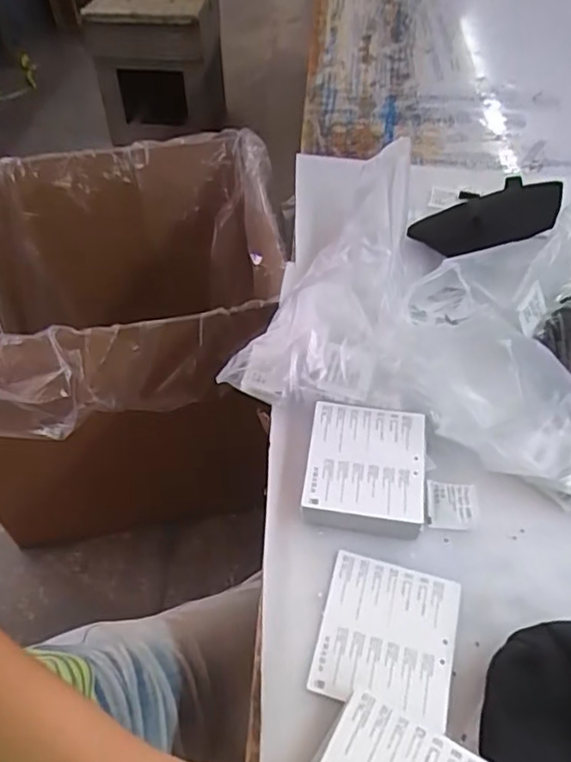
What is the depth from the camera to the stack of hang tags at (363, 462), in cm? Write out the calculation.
Edges: (363, 406), (363, 532)
Real size across the view ≈ 10.0 cm
Apparent size = 532 − 406 = 126 px
Focal length ≈ 600 px
Distance from the camera = focal length × real size / apparent size = 600 × 10.0 / 126 = 47.6 cm
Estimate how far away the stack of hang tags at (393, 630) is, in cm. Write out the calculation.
Edges: (378, 559), (344, 701)
Real size across the view ≈ 10.1 cm
Apparent size = √((378 − 344)² + (701 − 559)²) = 146 px
Distance from the camera = focal length × real size / apparent size = 600 × 10.1 / 146 = 41.5 cm
